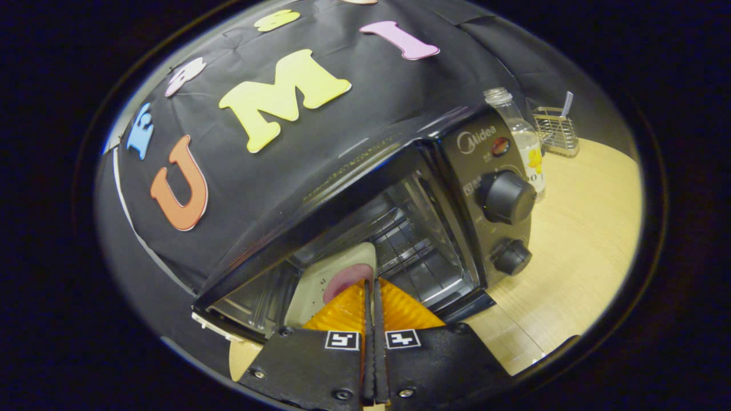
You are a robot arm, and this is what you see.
[request] what is distance of pixel <485, 133> to the camera
Answer in centimeters. Leave out the unit.
[reply] 7.3
[request] How far away from the viewer does pixel <493, 188> sit? Answer in centimeters. Leave out the unit.
[reply] 8.4
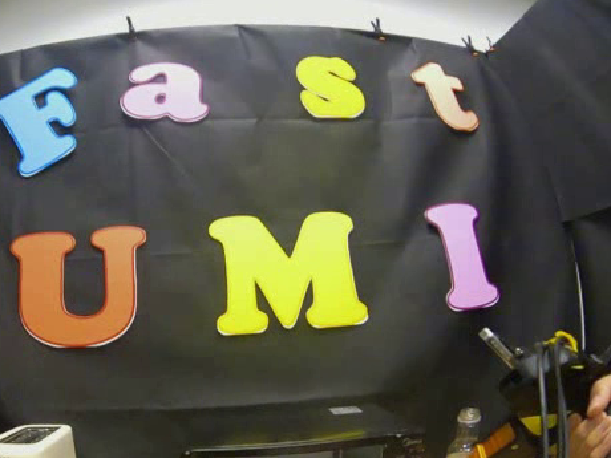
[request] what is distance of pixel <168, 104> to the camera
Answer in centimeters. Leave out the unit.
[reply] 97.5
[request] How far away from the viewer does pixel <373, 148> sit? Answer in centimeters. Leave out the unit.
[reply] 106.9
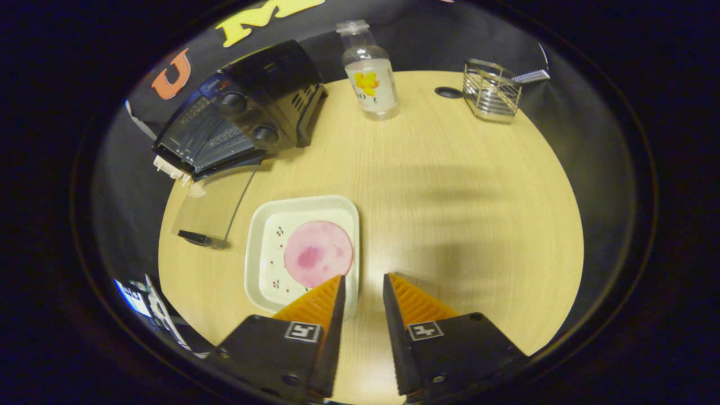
[request] what is distance of pixel <229, 269> to the camera
Answer in centimeters. Leave out the unit.
[reply] 18.5
[request] How far away from the viewer does pixel <442, 165> sit? Answer in centimeters. Leave out the unit.
[reply] 17.8
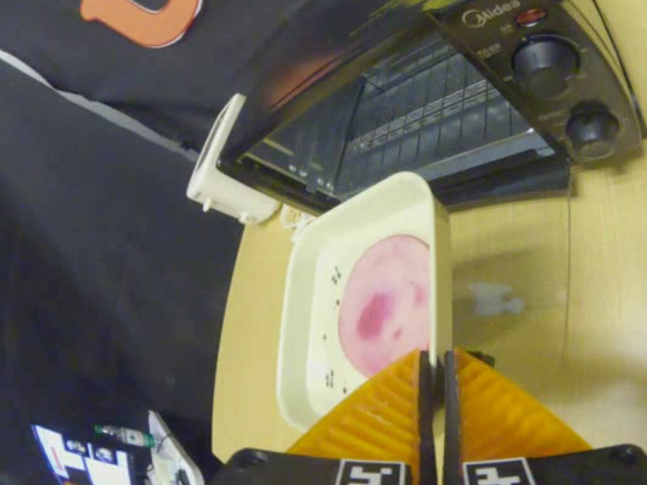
[request] what is distance of pixel <601, 323> to the camera
Answer in centimeters. Leave out the unit.
[reply] 21.2
[request] How far away from the viewer does pixel <499, 399> sit? Answer in centimeters. Leave out the unit.
[reply] 9.9
